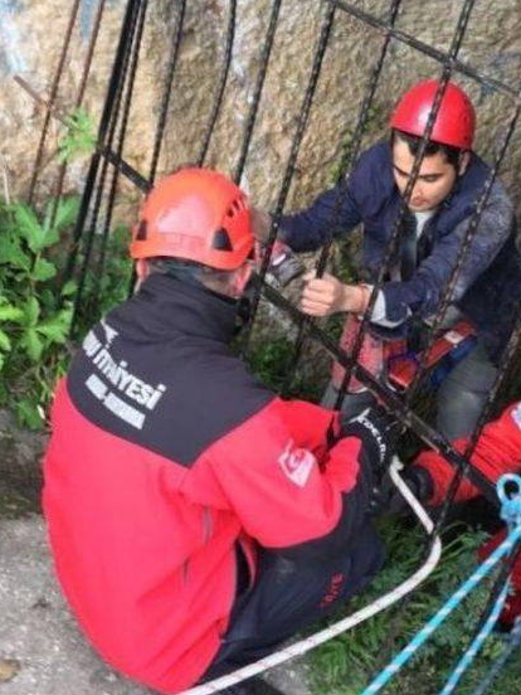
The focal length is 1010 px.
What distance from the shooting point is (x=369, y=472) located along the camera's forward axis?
9.20ft

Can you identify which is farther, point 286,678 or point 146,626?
point 286,678

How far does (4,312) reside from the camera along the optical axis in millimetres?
3757

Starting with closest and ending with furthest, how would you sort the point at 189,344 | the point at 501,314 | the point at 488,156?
the point at 189,344
the point at 501,314
the point at 488,156

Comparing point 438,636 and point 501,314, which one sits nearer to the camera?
point 438,636

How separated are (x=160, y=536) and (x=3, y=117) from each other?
2260 mm

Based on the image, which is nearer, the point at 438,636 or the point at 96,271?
the point at 438,636

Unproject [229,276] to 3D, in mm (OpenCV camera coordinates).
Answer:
(-82, -191, 2704)

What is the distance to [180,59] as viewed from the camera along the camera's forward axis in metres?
3.90

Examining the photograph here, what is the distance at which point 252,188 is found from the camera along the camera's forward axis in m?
4.15

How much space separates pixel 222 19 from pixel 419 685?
8.20 ft

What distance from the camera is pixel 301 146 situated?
404cm

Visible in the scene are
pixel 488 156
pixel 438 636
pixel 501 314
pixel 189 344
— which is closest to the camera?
pixel 189 344

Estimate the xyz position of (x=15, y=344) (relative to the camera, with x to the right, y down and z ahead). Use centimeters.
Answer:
(-94, -1, 393)

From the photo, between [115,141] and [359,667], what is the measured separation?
2.26m

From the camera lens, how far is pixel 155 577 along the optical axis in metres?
2.61

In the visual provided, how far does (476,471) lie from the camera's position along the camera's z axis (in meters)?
2.76

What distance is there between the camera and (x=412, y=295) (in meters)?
3.17

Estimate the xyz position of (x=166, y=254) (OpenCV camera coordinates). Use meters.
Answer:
(-0.24, -0.24, 2.64)

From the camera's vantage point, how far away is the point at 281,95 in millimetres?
3934

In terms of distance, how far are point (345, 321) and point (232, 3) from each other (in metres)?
1.56

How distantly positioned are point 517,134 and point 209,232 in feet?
7.24

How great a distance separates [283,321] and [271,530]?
2.06 meters
